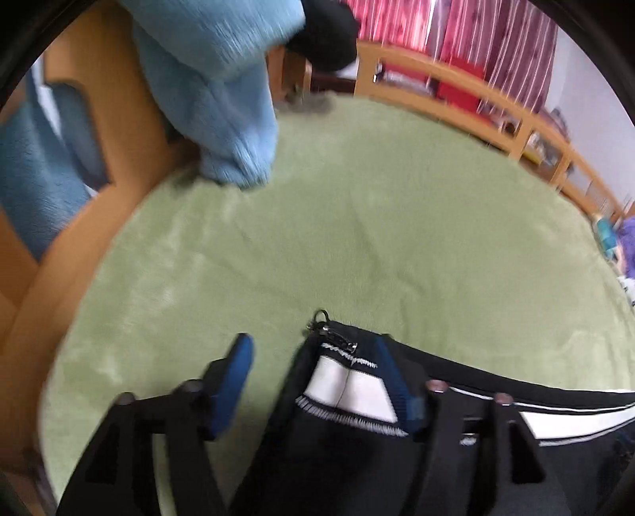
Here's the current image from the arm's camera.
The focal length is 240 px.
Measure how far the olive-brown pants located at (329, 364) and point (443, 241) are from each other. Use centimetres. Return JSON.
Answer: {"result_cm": null}
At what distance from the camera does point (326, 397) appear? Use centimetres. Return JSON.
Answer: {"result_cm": 14.2}
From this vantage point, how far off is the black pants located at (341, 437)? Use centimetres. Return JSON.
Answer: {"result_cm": 13.4}
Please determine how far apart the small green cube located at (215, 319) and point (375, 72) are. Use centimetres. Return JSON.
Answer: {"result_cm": null}
